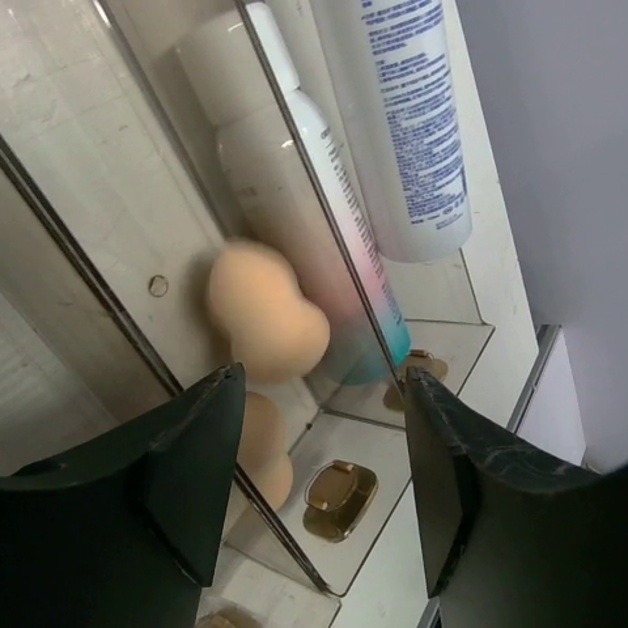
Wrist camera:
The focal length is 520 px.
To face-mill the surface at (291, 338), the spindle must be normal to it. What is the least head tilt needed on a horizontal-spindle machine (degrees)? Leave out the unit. 79
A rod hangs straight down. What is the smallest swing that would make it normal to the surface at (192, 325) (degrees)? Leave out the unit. 0
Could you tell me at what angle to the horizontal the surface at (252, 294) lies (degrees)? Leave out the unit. 35
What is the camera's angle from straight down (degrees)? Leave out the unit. 48
